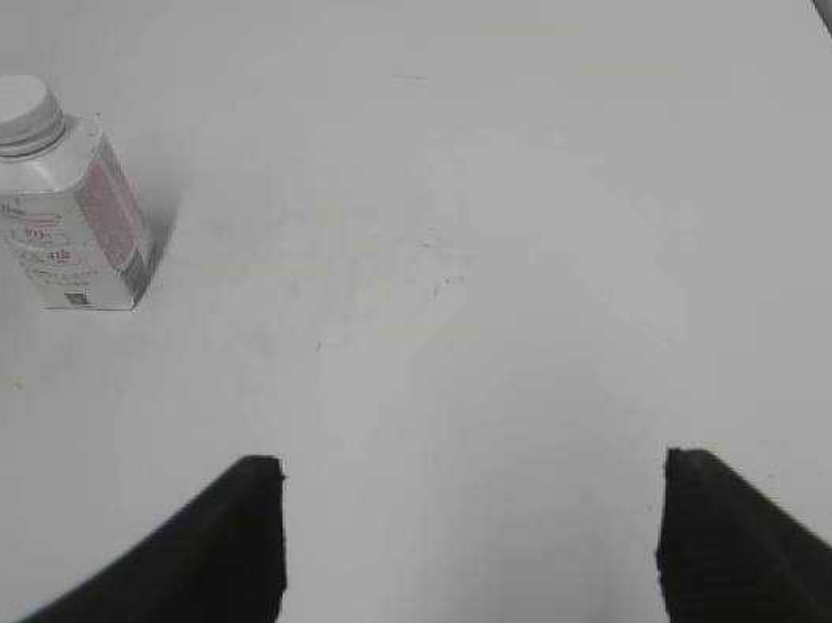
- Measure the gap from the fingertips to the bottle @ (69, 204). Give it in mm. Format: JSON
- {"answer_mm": 344}
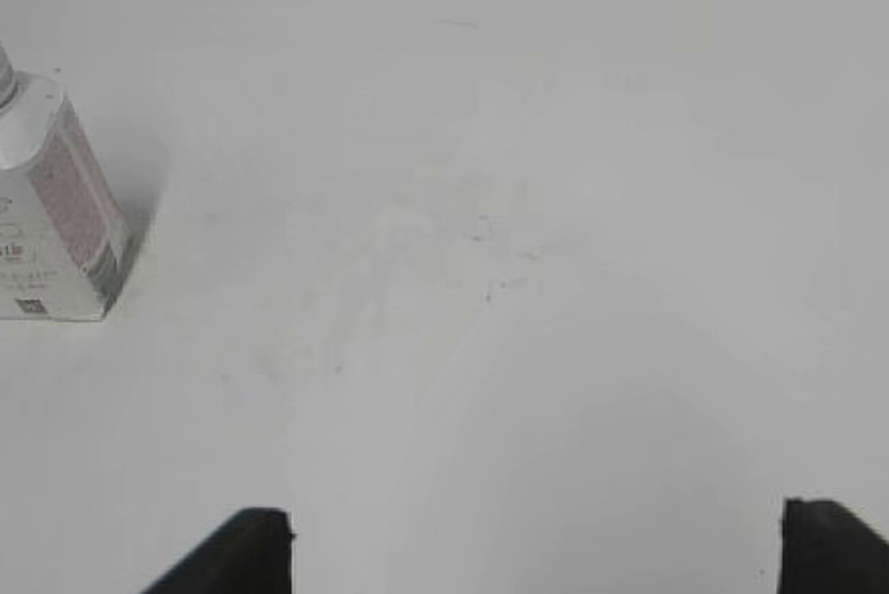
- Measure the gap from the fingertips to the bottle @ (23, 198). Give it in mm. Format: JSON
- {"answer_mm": 349}
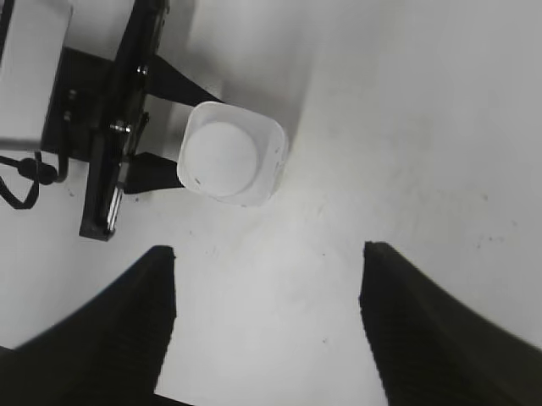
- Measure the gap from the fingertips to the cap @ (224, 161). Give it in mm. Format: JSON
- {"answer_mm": 103}
